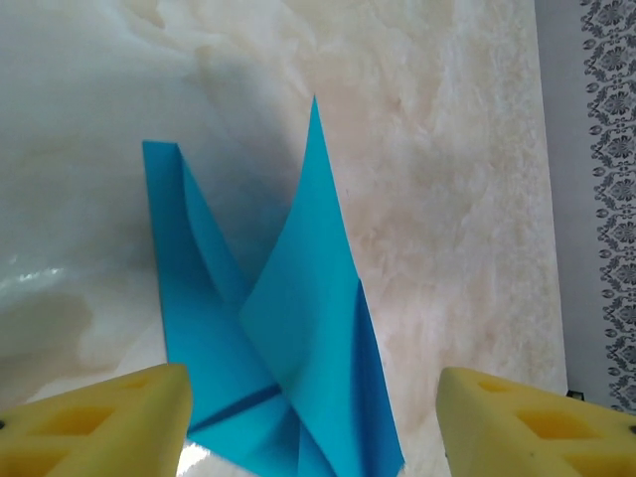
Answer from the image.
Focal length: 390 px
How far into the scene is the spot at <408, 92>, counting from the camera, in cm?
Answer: Maybe 24.7 cm.
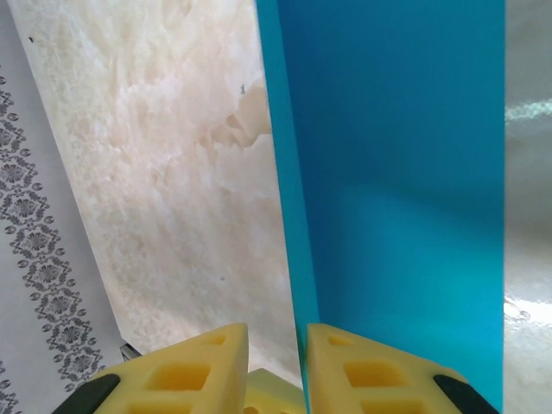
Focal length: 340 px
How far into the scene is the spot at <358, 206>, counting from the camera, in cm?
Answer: Maybe 14.1 cm.
